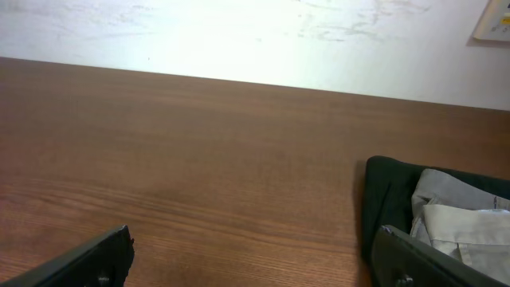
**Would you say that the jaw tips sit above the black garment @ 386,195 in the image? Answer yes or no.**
no

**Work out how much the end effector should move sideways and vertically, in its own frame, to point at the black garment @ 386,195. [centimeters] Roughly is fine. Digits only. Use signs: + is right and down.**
[16, 12]

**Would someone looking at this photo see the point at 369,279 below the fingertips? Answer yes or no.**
yes

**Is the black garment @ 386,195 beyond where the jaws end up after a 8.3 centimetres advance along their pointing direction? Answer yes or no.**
yes

